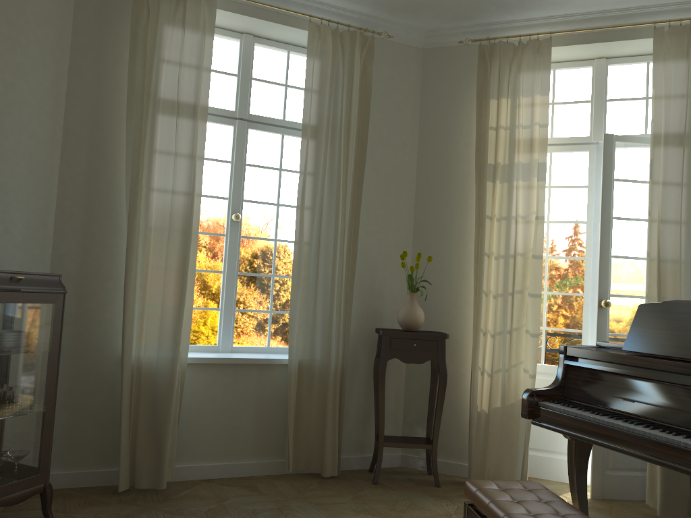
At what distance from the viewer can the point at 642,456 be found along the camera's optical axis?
2.61 metres

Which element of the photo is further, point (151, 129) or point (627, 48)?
point (627, 48)

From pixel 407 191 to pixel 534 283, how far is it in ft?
4.19

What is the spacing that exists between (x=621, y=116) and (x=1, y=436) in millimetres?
4757

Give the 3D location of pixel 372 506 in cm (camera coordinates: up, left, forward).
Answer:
(-161, -18, 389)

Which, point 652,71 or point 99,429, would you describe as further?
point 652,71

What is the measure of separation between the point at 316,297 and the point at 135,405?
1441mm

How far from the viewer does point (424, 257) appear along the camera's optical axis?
494cm

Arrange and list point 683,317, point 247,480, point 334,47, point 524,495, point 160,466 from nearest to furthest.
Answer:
1. point 524,495
2. point 683,317
3. point 160,466
4. point 247,480
5. point 334,47

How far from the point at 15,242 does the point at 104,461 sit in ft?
5.07

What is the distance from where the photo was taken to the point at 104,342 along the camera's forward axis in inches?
158

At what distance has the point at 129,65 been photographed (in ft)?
13.0

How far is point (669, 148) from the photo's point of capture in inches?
164

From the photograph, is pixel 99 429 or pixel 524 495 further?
pixel 99 429

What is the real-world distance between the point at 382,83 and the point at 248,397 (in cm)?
271

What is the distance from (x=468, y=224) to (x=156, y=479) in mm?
2959

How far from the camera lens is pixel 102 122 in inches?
160

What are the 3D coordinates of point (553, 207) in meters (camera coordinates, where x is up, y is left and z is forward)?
(0.42, -1.70, 4.90)

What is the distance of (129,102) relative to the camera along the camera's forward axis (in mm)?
3972

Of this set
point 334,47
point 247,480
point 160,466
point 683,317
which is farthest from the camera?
point 334,47

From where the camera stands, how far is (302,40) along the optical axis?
191 inches

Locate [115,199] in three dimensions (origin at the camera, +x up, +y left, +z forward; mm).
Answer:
(402, 1566, 4078)

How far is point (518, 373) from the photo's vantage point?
14.8 ft
